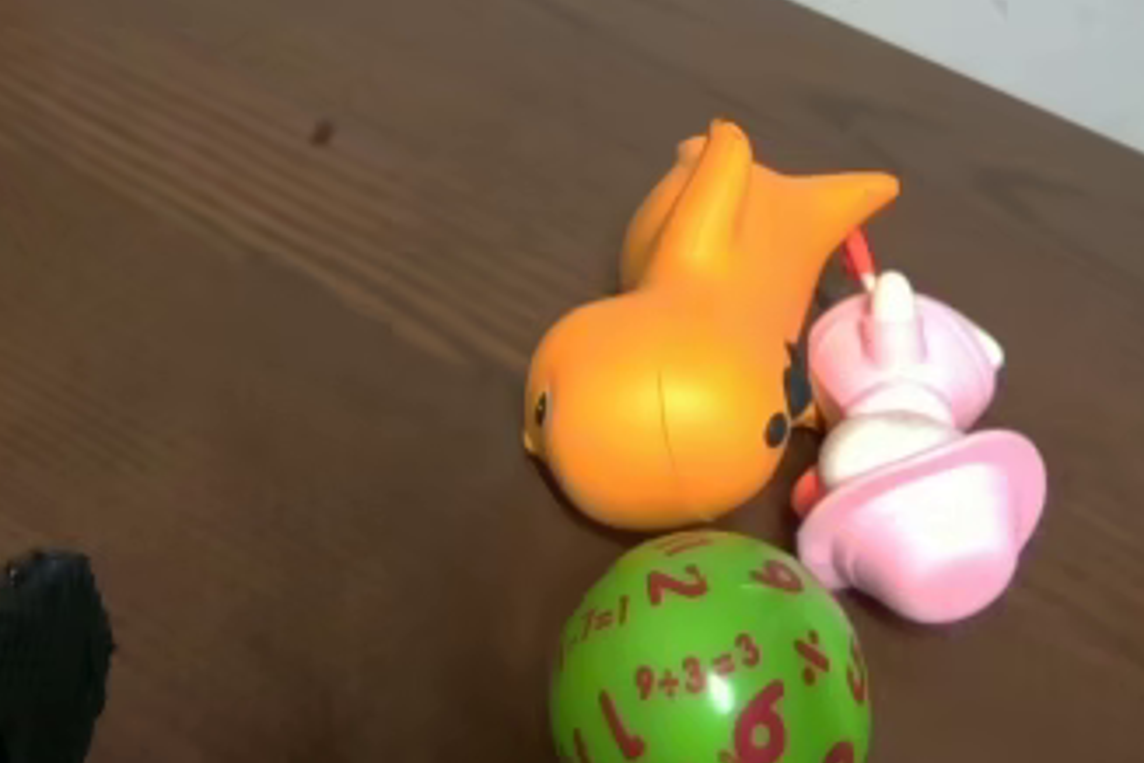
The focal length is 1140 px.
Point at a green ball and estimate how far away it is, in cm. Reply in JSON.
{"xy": [711, 715], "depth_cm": 21.1}
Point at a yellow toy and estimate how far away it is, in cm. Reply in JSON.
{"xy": [659, 421], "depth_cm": 27.4}
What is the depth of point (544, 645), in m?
0.276
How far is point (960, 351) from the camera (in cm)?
33.1
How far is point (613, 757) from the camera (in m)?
0.216
